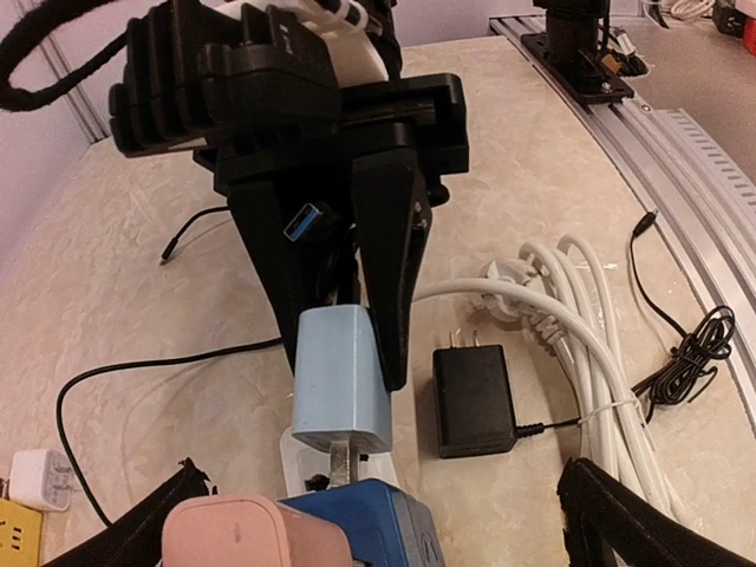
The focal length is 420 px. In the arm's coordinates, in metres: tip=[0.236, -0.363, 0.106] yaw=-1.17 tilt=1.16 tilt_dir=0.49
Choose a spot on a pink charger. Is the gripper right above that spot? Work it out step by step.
Pink charger: at (214, 530)
Where the gripper would land: (388, 494)
Gap right in the image ≈ -0.024 m
Gap up in the image ≈ -0.016 m
Image right, in the arm's axes = (cos(yaw), sin(yaw)) = (cos(-1.17), sin(-1.17)) = (0.390, -0.921)
Image up, in the arm's axes = (-sin(yaw), cos(yaw)) = (0.921, 0.390)
Move = gap right * image right + gap up * image up = -0.024 * (0.390, -0.921) + (-0.016) * (0.921, 0.390) = (-0.024, 0.016) m
Target = tip + move = (0.236, -0.363) + (-0.024, 0.016) = (0.212, -0.347) m
Distance to move = sqrt((-0.024)^2 + 0.016^2) = 0.029 m
Lined up (within 0.02 m)? 0.029 >= 0.02, so no
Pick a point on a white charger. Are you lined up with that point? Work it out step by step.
White charger: at (40, 487)
Where the gripper would land: (388, 494)
Gap right in the image ≈ -0.237 m
Gap up in the image ≈ -0.003 m
Image right, in the arm's axes = (cos(yaw), sin(yaw)) = (cos(-1.17), sin(-1.17)) = (0.390, -0.921)
Image up, in the arm's axes = (-sin(yaw), cos(yaw)) = (0.921, 0.390)
Move = gap right * image right + gap up * image up = -0.237 * (0.390, -0.921) + (-0.003) * (0.921, 0.390) = (-0.095, 0.217) m
Target = tip + move = (0.236, -0.363) + (-0.095, 0.217) = (0.141, -0.146) m
Distance to move = sqrt((-0.095)^2 + 0.217^2) = 0.237 m
Lined up (within 0.02 m)? 0.237 >= 0.02, so no
